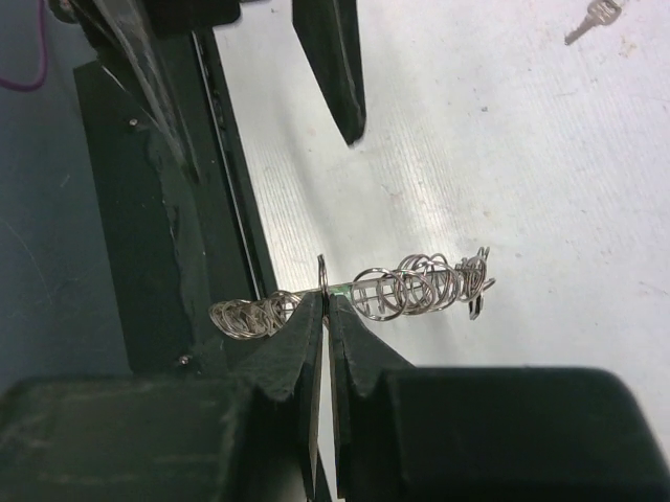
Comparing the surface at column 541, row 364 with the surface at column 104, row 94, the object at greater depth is the surface at column 104, row 94.
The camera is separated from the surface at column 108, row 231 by 40.5 cm.
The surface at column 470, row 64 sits 36.8 cm from the camera.
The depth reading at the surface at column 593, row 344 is 32.4 cm.
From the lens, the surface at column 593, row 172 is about 34.0 cm away.
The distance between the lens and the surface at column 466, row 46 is 37.1 cm.
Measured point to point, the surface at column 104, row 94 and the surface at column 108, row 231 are 14.5 cm apart.
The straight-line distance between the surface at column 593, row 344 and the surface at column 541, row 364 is 4.3 cm.
